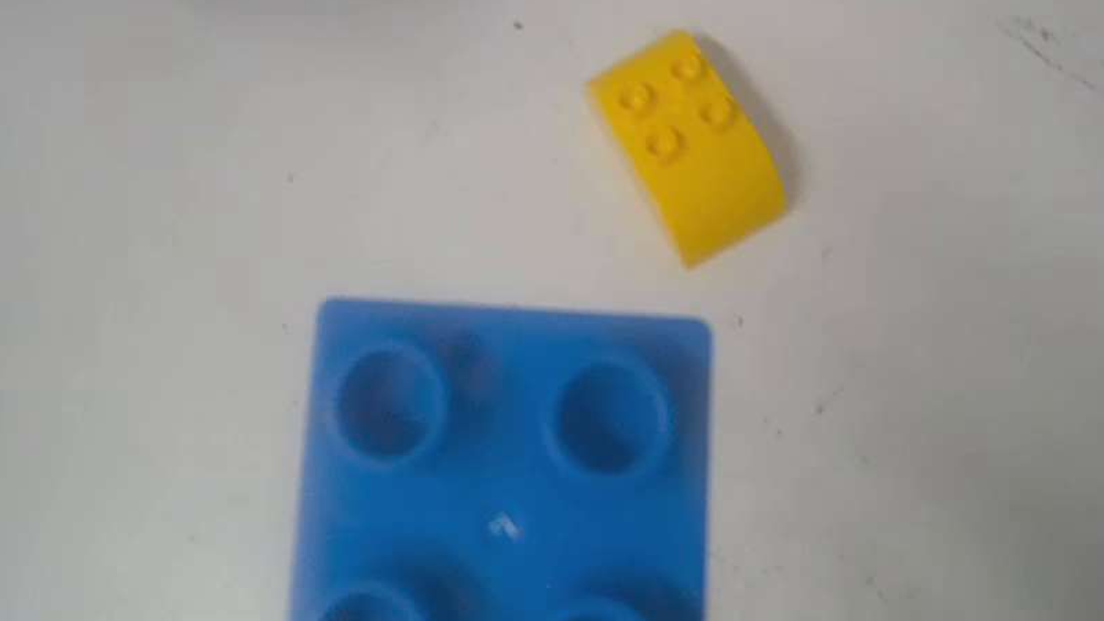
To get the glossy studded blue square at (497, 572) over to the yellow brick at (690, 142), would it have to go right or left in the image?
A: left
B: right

B: right

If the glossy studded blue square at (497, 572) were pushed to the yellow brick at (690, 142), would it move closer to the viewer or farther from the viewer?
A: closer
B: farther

B: farther

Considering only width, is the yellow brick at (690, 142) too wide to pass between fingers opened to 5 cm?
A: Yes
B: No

B: No

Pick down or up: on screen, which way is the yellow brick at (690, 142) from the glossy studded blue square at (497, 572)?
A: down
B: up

B: up

